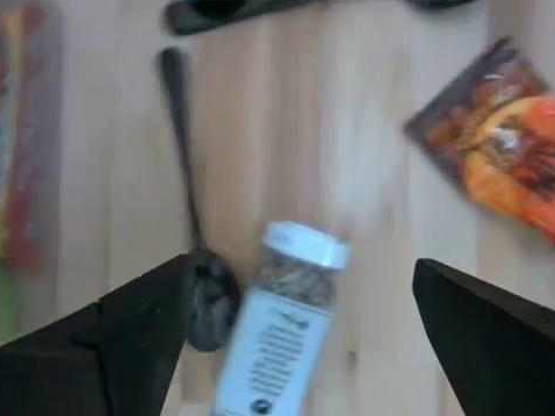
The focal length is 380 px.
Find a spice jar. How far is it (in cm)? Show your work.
Location: (276, 317)
Opposite edges: (239, 314), (322, 340)
Size in the image = √((322 − 239)² + (340 − 314)²) = 87 px
True size ≈ 4.2 cm
Distance = focal length × true size / size in the image = 380 × 4.2 / 87 = 18.3 cm
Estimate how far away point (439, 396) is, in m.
0.228
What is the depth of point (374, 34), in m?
0.223
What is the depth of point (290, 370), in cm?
18.1
